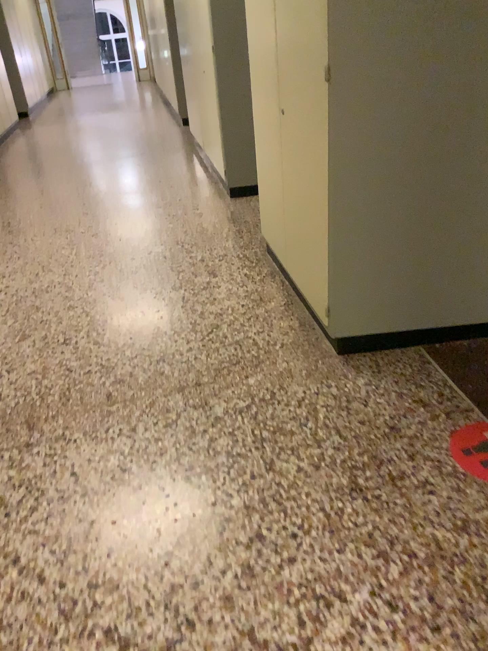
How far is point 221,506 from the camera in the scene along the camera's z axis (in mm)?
1741

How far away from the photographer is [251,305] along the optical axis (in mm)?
2893

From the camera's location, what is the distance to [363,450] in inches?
74.6

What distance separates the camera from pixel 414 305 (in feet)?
7.45

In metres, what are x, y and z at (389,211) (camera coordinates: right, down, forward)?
(0.56, -0.41, 2.07)

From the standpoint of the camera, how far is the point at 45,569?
1598 mm

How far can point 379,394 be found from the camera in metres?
2.15

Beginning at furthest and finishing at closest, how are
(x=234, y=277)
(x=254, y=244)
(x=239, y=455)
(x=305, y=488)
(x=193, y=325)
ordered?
1. (x=254, y=244)
2. (x=234, y=277)
3. (x=193, y=325)
4. (x=239, y=455)
5. (x=305, y=488)

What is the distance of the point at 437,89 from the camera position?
1870mm

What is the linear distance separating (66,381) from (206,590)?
4.17 feet

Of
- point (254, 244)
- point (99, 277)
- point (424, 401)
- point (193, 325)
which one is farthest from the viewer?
point (254, 244)

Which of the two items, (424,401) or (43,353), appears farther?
(43,353)

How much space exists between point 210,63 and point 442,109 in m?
2.91

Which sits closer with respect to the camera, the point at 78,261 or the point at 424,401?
the point at 424,401

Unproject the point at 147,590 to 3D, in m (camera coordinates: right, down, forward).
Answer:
(-0.27, 0.76, 1.51)

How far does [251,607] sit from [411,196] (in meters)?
1.51

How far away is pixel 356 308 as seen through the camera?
2.26m

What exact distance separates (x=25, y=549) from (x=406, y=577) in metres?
1.14

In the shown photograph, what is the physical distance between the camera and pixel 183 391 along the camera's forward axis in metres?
2.30

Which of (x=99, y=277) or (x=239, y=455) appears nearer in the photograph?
(x=239, y=455)

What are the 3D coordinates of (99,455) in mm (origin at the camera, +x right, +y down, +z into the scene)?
(-534, 508, 2004)

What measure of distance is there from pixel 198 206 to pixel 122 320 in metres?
1.85

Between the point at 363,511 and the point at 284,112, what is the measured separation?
1658 millimetres
